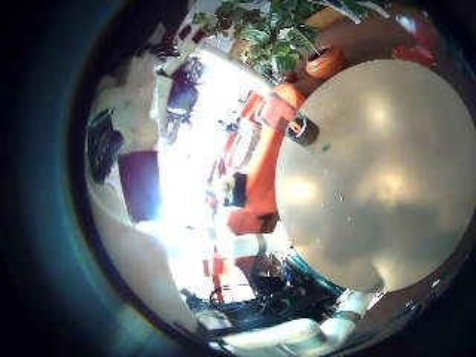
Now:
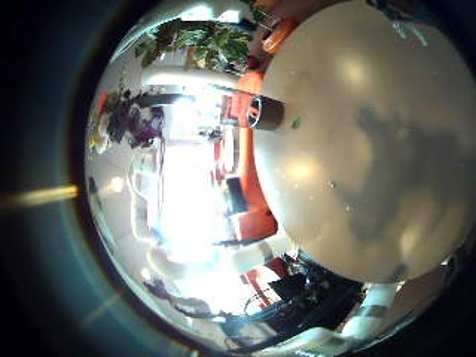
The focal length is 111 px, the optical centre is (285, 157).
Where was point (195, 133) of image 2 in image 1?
[215, 119]
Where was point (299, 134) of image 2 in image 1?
[326, 157]
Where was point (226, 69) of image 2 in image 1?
[265, 73]
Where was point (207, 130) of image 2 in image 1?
[226, 121]
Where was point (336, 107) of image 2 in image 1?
[360, 146]
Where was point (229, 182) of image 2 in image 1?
[237, 176]
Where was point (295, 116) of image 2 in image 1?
[326, 142]
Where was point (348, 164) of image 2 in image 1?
[357, 187]
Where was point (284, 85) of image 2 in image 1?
[324, 115]
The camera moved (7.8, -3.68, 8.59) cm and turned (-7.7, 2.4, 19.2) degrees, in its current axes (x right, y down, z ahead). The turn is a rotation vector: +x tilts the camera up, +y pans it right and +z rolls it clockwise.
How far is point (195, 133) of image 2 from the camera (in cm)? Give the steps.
Same point in image 1: (215, 119)
Lens distortion: too large to triangulate
Estimated depth: about 370.2 cm
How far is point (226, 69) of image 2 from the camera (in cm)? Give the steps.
Same point in image 1: (265, 73)
Lens distortion: too large to triangulate
Estimated depth: about 263.5 cm
